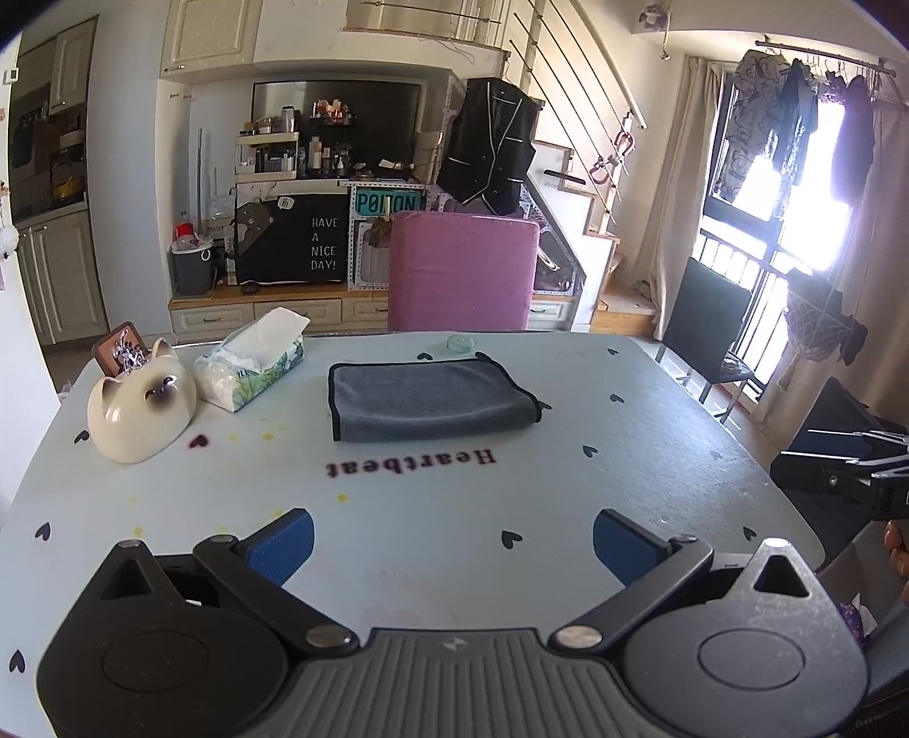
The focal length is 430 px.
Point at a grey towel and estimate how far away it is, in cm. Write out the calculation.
Pixel: (424, 401)
Opposite edges: (329, 406), (525, 390)
Size in the image = √((525 - 329)² + (406 - 390)²) = 197 px
Actual size ≈ 29.9 cm
Distance from the camera = focal length · actual size / size in the image = 430 · 29.9 / 197 = 65.3 cm
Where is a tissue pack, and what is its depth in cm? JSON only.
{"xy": [254, 357], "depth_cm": 57.3}
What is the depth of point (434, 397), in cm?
63.8
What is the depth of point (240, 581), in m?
0.076
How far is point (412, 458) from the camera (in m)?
0.541
